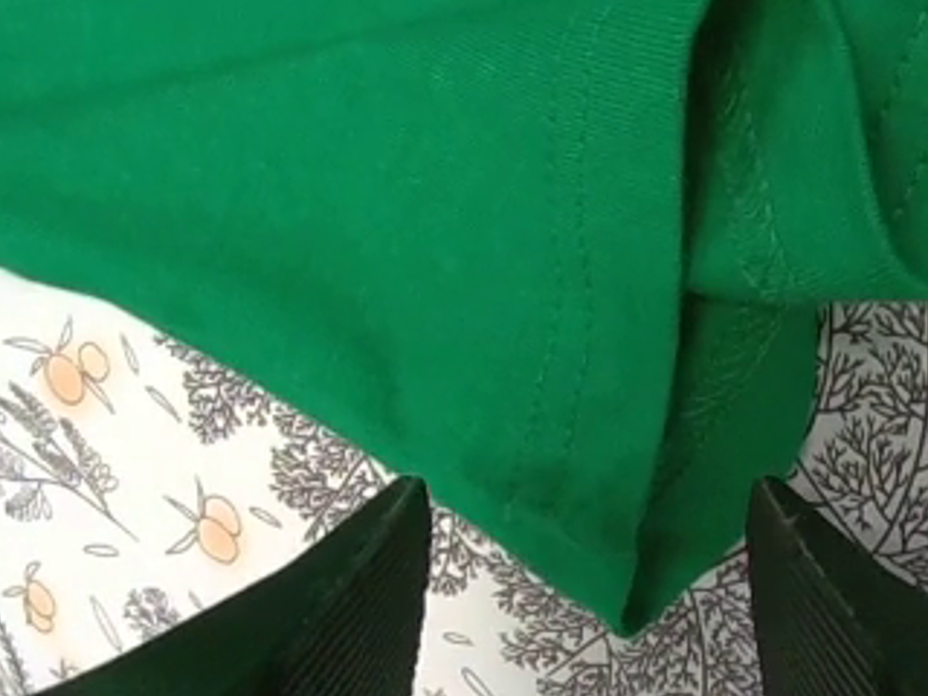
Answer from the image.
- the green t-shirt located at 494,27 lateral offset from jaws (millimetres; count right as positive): -12
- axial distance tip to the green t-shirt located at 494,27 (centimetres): 5
